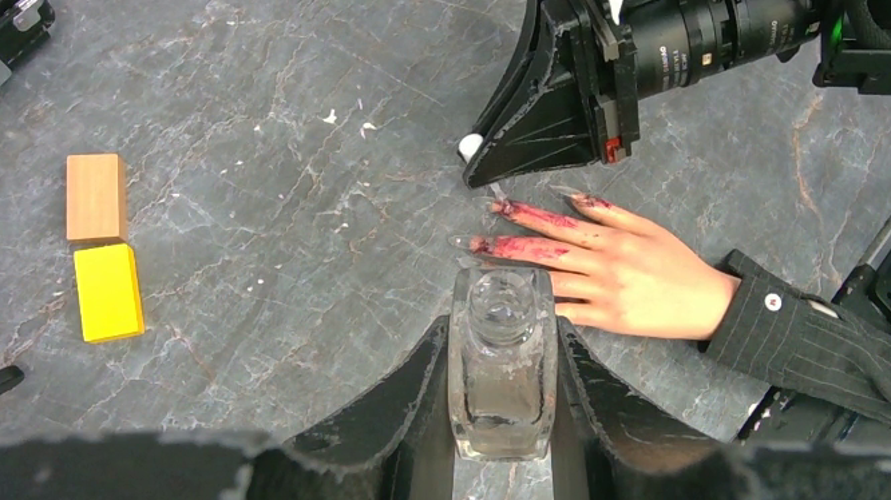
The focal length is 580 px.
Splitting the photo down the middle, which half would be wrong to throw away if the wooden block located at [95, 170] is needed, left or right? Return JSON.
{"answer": "left"}
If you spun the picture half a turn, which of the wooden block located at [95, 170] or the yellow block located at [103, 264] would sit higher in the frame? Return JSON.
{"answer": "the yellow block"}
